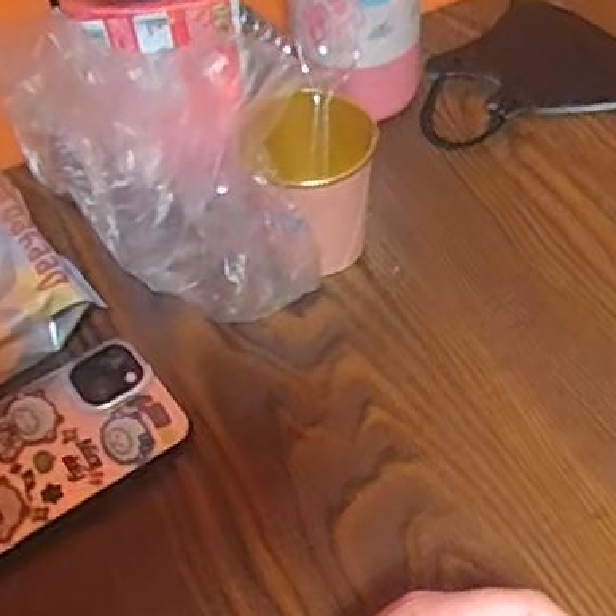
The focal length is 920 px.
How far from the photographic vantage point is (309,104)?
0.469 metres

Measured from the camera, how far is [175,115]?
48.7 centimetres

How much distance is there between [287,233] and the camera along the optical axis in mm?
455

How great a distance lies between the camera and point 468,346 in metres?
0.463

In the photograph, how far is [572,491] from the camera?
39.9 cm

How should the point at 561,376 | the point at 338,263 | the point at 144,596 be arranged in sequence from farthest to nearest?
the point at 338,263 > the point at 561,376 > the point at 144,596

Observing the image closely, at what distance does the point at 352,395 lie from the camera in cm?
44.5

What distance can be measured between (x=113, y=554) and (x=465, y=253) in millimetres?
240

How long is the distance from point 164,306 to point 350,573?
184 millimetres

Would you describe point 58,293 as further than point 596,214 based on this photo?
No

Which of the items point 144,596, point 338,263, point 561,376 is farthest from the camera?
point 338,263

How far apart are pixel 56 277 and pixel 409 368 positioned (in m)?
0.177

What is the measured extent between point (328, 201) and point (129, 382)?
0.131 m

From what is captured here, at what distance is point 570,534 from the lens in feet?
1.270

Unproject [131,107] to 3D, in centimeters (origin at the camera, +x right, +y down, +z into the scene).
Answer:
(-8.8, -10.1, 47.8)

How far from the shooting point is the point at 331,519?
15.86 inches

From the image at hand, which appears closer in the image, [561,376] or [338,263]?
[561,376]

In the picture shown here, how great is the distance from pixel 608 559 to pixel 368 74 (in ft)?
0.954

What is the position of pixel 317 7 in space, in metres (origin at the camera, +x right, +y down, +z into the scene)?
(0.006, -0.163, 0.508)

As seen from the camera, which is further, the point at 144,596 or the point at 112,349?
the point at 112,349

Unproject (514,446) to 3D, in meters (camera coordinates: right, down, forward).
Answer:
(0.096, 0.064, 0.418)

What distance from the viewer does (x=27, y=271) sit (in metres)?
0.467

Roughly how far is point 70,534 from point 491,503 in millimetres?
185
